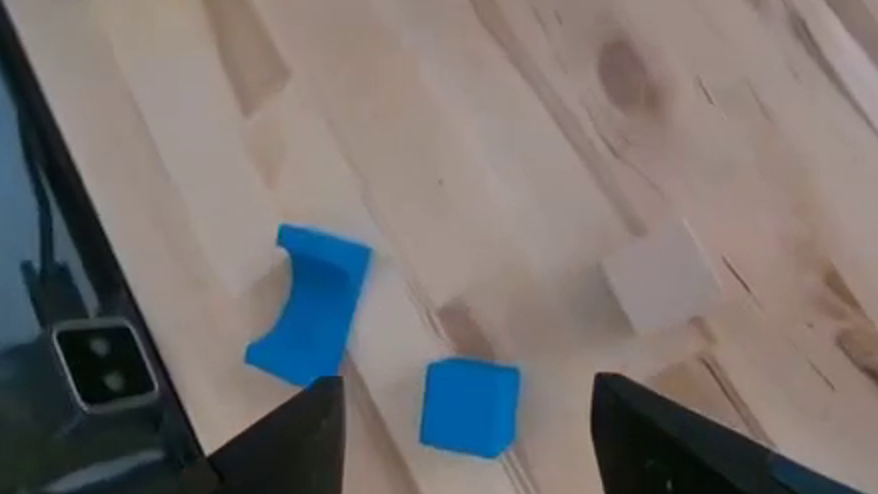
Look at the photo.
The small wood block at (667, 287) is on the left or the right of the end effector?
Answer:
Going by the photo, right.
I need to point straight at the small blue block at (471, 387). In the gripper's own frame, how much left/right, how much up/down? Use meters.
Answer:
Move 0.009 m to the right and 0.060 m down.
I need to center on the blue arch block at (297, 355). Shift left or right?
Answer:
Left, judging by the image.
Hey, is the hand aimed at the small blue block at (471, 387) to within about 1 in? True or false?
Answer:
False
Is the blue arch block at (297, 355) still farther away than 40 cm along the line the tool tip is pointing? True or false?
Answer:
False
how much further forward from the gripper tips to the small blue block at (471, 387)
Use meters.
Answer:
Close to 0.113 m.
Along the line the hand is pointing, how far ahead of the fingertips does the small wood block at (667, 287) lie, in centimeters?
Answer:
Still 10.2 cm.
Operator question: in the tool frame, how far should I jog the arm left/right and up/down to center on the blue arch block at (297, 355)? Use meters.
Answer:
Aligning the claw with the blue arch block at (297, 355) in the gripper's own frame takes 0.060 m to the left and 0.065 m down.
